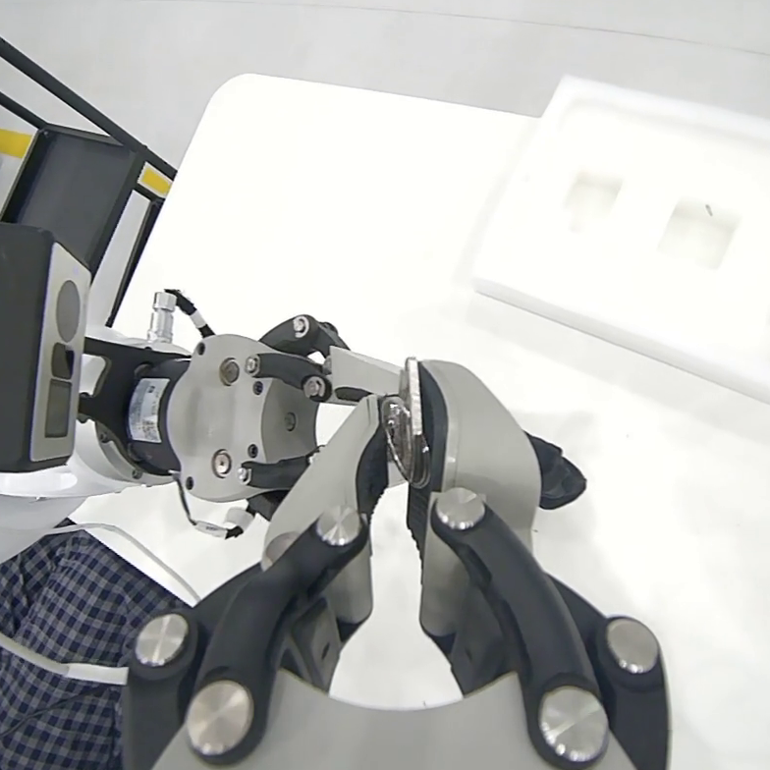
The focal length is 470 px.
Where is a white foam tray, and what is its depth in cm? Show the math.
Position in the image: (741, 251)
Opposite edges: (657, 358), (749, 117)
Apparent size = sqrt((749 - 657)^2 + (358 - 117)^2) = 258 px
Physical size: about 21.1 cm
Distance = focal length * physical size / apparent size = 470 * 21.1 / 258 = 38.4 cm
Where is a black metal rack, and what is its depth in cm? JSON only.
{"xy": [78, 179], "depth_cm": 97.8}
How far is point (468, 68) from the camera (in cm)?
118.1
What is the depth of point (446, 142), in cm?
47.7
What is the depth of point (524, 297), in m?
0.402
